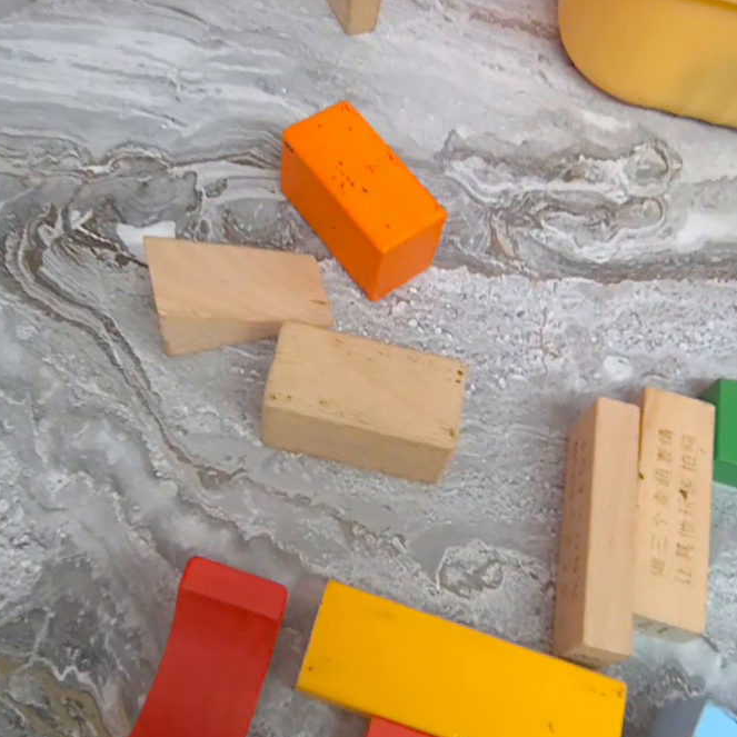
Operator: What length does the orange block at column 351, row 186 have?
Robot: 0.066m
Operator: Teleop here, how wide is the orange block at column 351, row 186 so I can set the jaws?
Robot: 0.038m
